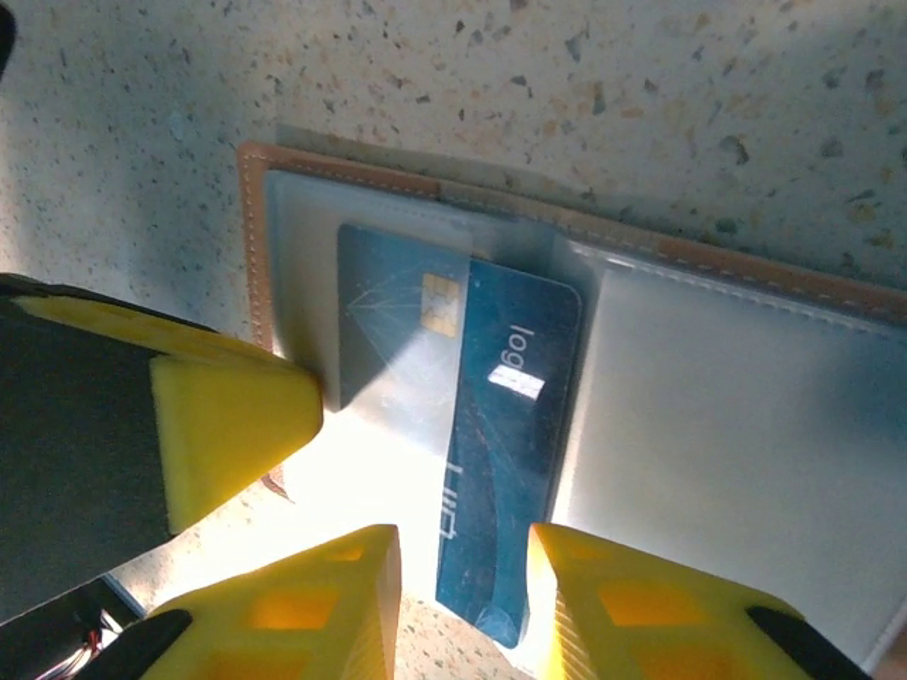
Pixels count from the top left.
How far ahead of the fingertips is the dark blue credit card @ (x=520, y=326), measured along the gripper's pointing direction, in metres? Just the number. 0.019
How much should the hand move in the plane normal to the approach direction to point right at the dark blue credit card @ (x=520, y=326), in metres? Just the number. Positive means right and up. 0.010, 0.033
